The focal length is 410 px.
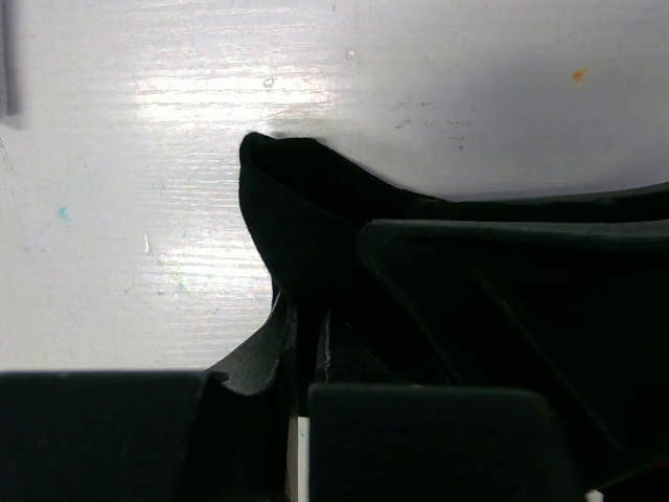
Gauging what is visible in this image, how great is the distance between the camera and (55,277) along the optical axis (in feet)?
0.609

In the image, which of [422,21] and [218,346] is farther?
[218,346]

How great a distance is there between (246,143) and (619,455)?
126 mm

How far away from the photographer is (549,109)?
0.142m

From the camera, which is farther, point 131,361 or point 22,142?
point 131,361

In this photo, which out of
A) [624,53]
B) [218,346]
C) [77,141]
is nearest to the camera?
[624,53]

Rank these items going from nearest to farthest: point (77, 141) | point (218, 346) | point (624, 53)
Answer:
1. point (624, 53)
2. point (77, 141)
3. point (218, 346)

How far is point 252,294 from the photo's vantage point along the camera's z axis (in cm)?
17.8

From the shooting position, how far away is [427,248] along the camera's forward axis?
10.5 cm

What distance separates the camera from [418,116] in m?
0.148

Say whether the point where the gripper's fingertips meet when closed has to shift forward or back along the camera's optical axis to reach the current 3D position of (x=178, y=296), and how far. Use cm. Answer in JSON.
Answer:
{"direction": "forward", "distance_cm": 3.3}

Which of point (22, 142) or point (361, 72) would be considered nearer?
point (361, 72)

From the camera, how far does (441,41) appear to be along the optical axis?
139 mm

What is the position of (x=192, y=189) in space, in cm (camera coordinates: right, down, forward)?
(-5.7, -2.6, 16.6)

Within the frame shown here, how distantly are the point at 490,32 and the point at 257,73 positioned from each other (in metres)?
0.082

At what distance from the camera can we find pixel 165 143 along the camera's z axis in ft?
0.526

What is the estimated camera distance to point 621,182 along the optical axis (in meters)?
0.148

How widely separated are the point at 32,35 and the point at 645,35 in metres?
0.216

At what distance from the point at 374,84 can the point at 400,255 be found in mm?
71

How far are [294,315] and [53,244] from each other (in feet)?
0.429

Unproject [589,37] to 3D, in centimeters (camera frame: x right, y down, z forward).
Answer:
(8.5, -7.2, 13.4)

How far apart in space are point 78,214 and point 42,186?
1.9 cm

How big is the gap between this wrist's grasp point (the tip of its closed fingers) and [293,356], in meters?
0.061

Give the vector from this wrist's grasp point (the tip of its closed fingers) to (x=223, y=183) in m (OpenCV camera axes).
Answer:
(-0.038, -0.046, 0.014)

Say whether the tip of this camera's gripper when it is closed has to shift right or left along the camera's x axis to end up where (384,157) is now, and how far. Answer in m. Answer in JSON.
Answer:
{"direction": "right", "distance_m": 0.025}

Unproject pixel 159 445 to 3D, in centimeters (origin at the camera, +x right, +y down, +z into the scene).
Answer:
(-1.3, 1.4, 3.1)

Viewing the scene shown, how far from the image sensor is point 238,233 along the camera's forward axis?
17.0 cm
